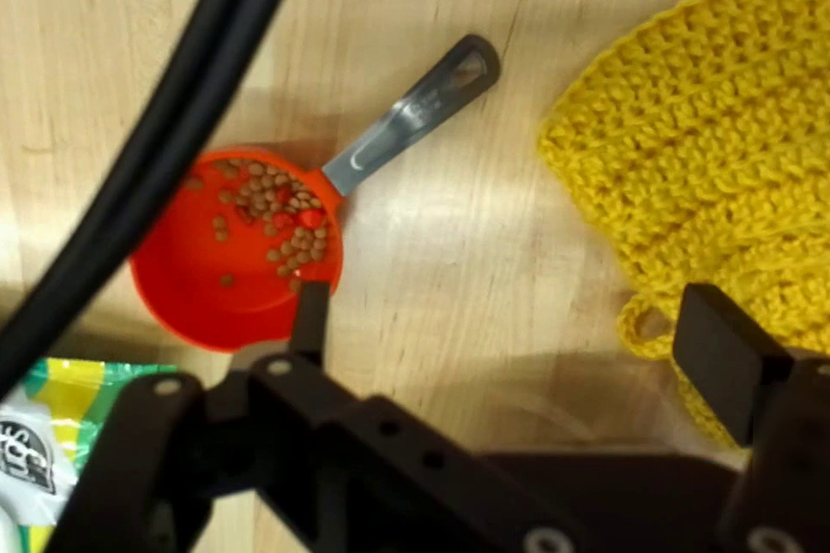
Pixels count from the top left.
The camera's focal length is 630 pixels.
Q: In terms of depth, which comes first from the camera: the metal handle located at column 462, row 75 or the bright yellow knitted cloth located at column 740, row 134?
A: The bright yellow knitted cloth, it seems.
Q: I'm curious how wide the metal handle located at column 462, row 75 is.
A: The metal handle located at column 462, row 75: about 1.6cm.
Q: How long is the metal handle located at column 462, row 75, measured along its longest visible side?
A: 7.6cm or so.
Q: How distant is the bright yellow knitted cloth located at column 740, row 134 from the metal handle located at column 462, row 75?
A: 9.3cm
